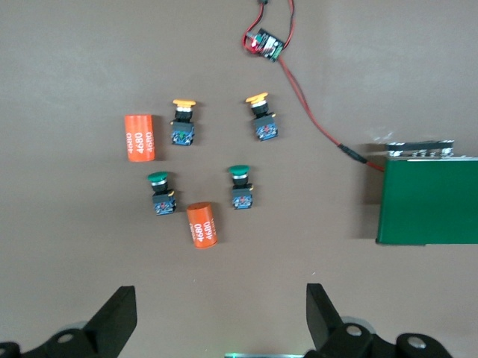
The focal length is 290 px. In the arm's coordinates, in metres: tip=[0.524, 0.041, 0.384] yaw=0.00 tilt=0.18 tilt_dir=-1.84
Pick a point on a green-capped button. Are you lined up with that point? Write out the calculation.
Green-capped button: at (237, 169)
Where the gripper would land: (245, 160)
Error right in the picture ≈ -0.014 m
Error up in the picture ≈ -0.012 m
Picture right, in the arm's axes = (cos(yaw), sin(yaw)) = (cos(0.00), sin(0.00)) = (1.000, 0.000)
Picture up, in the arm's axes = (-sin(yaw), cos(yaw)) = (0.000, 1.000)
Move = error right · picture right + error up · picture up = -0.014 · (1.000, 0.000) + (-0.012) · (0.000, 1.000) = (-0.014, -0.012) m
Goal = tip + move = (0.524, 0.041) + (-0.014, -0.012) = (0.510, 0.029) m
Distance to move = √((-0.014)² + (-0.012)²) = 0.018 m
Lined up (within 0.02 m)? 0.018 < 0.02, so yes
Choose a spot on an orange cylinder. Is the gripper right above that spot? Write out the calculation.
Orange cylinder: at (140, 139)
Where the gripper would land: (245, 160)
Error right in the picture ≈ -0.181 m
Error up in the picture ≈ 0.047 m
Picture right, in the arm's axes = (cos(yaw), sin(yaw)) = (cos(0.00), sin(0.00)) = (1.000, 0.000)
Picture up, in the arm's axes = (-sin(yaw), cos(yaw)) = (0.000, 1.000)
Move = error right · picture right + error up · picture up = -0.181 · (1.000, 0.000) + 0.047 · (0.000, 1.000) = (-0.181, 0.047) m
Goal = tip + move = (0.524, 0.041) + (-0.181, 0.047) = (0.343, 0.088) m
Distance to move = √((-0.181)² + 0.047²) = 0.187 m
Lined up (within 0.02 m)? 0.187 ≥ 0.02, so no
